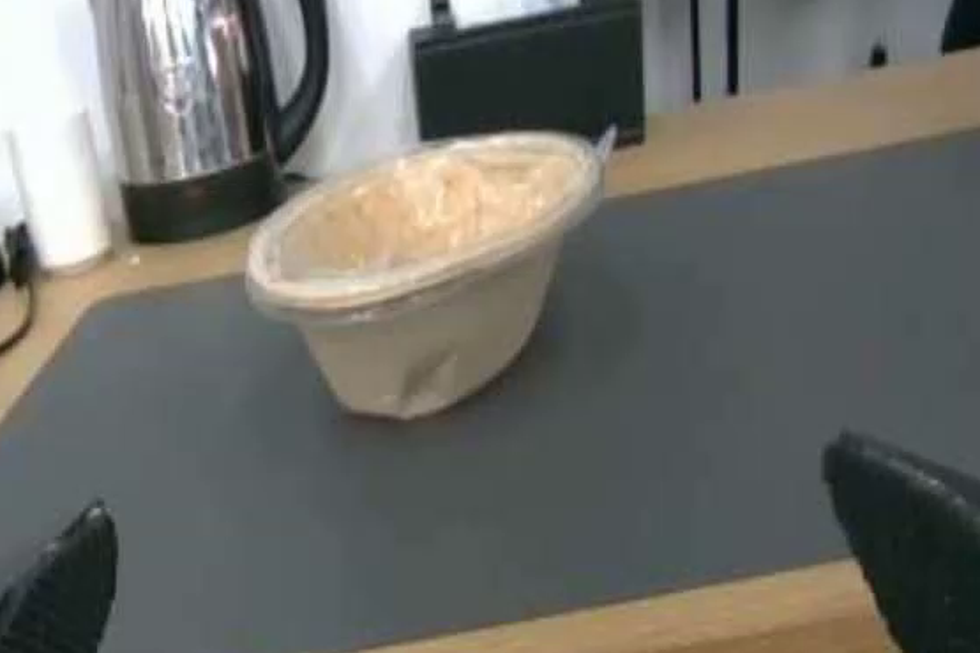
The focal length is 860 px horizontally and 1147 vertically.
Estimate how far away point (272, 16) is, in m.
0.81
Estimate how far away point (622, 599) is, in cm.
25.1
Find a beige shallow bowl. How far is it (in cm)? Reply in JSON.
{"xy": [449, 315], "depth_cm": 33.8}
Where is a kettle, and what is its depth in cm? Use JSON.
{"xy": [202, 133], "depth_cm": 72.3}
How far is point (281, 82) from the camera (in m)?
0.83
